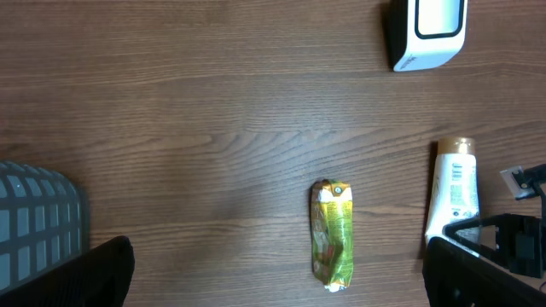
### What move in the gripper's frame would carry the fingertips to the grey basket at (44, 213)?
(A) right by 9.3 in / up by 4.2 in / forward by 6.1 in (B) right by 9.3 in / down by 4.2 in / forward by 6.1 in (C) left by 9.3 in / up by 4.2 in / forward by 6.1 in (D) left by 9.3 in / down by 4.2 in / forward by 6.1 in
(D)

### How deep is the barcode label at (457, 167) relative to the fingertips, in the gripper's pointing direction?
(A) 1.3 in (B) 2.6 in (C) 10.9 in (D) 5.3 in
(C)

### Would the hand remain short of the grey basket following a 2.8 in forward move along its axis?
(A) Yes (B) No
(A)

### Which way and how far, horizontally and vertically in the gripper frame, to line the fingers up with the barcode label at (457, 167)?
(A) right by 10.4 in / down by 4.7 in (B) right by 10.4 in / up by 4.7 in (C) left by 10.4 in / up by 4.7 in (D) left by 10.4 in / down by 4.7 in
(A)

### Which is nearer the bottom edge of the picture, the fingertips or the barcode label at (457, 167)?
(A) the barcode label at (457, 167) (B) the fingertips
(B)

